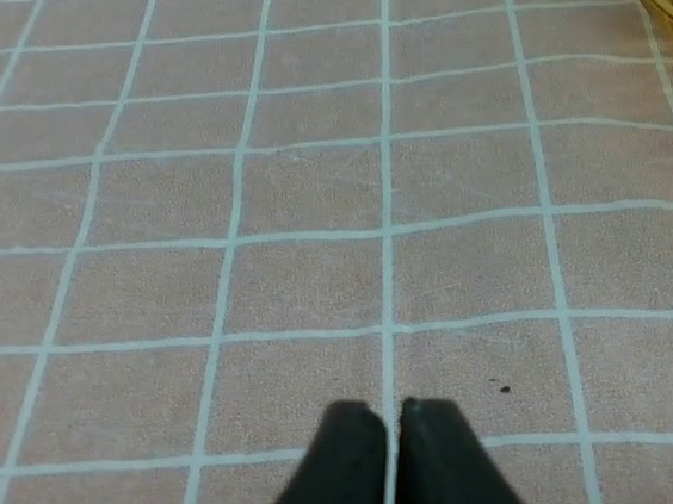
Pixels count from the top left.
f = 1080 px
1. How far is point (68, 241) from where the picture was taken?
33.3 centimetres
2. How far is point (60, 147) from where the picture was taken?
36.7 centimetres
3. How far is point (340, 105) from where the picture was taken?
36.6 centimetres
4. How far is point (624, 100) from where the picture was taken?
35.0 centimetres
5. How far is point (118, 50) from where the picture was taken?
40.6 centimetres
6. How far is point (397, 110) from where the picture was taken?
36.1 centimetres
